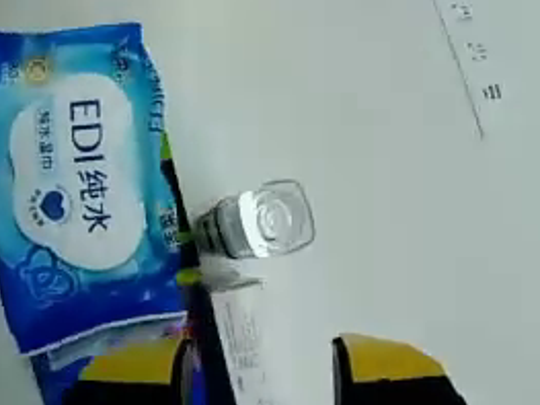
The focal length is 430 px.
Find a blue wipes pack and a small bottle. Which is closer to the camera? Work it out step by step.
Blue wipes pack: pixel (79, 208), depth ≈ 22.1 cm
Small bottle: pixel (265, 221), depth ≈ 16.2 cm
Depths: 16.2 < 22.1
Answer: small bottle
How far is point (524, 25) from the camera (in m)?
0.42
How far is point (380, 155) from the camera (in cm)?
32.3
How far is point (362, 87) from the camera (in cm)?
33.1
